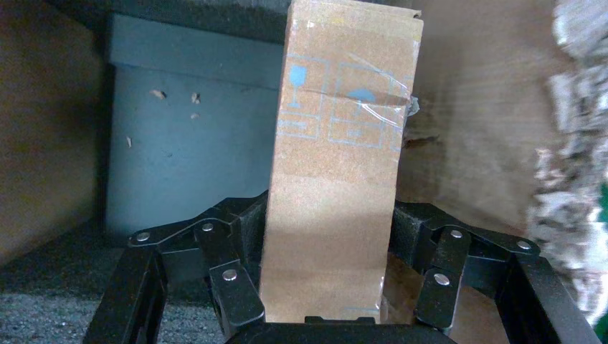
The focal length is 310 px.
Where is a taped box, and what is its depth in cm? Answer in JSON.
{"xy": [353, 39], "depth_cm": 11.8}
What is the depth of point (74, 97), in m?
0.28
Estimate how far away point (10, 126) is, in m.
0.23
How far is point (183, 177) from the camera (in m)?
0.30
